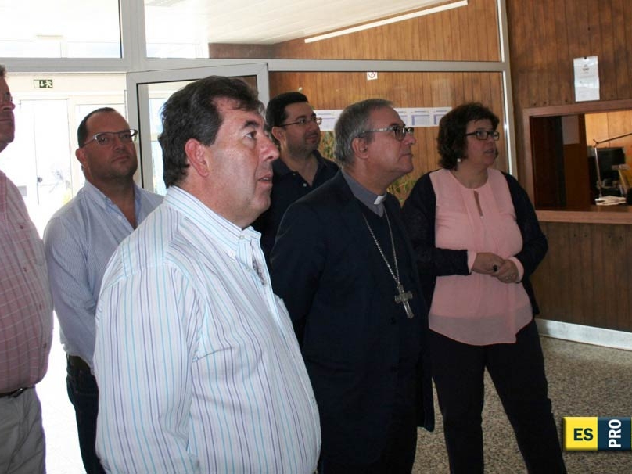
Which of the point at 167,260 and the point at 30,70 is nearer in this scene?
the point at 167,260

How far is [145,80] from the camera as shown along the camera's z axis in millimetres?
4649

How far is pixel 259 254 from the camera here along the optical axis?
1483mm

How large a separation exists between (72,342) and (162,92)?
8.92 feet

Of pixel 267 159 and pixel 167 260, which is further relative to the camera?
pixel 267 159

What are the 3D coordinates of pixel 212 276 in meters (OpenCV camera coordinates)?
(-0.19, 0.07, 1.28)

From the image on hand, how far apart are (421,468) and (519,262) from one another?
4.15 feet

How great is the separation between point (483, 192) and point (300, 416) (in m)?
1.81

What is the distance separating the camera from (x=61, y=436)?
13.9 feet

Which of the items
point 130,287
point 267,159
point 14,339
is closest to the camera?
point 130,287

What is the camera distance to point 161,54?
481cm

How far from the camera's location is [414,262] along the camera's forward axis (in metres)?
2.42

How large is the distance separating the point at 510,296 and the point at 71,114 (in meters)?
7.37

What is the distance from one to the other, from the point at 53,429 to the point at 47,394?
89 cm

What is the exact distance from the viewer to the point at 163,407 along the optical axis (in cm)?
118

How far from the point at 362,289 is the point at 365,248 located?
13 centimetres

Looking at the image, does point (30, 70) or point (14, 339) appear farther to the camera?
point (30, 70)

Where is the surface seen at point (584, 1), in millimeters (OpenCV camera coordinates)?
(2204, -1928, 5706)

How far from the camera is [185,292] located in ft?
3.98

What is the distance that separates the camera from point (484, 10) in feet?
20.6

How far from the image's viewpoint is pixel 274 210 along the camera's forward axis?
10.9 feet

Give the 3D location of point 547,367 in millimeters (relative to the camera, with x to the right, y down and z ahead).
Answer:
(1708, 963, 5141)

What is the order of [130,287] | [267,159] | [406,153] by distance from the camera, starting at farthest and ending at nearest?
[406,153]
[267,159]
[130,287]
